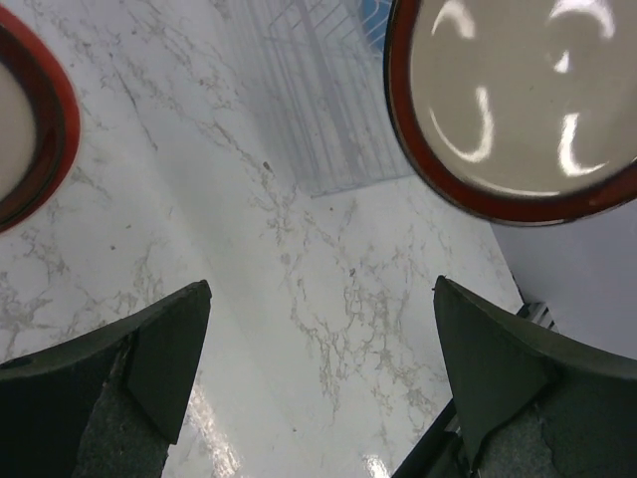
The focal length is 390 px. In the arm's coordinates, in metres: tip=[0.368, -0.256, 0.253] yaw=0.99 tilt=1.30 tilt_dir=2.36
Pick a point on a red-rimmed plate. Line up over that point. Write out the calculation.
Red-rimmed plate: pixel (38, 104)
Spot straight below the gripper: (160, 341)
Gap right in the picture: about -0.122 m
Gap up in the picture: about 0.164 m
Picture right, in the arm's axes = (cos(yaw), sin(yaw)) = (cos(0.99), sin(0.99)) = (0.549, 0.836)
Picture up, in the arm's axes = (-sin(yaw), cos(yaw)) = (-0.836, 0.549)
Move = gap right * picture right + gap up * picture up = -0.122 * (0.549, 0.836) + 0.164 * (-0.836, 0.549) = (-0.204, -0.012) m
New position = tip + move = (0.368, -0.256) + (-0.204, -0.012) = (0.164, -0.268) m
Distance to move = sqrt((-0.204)^2 + (-0.012)^2) = 0.204 m
Lined up before the move (within 0.02 m)? 0.204 >= 0.02, so no
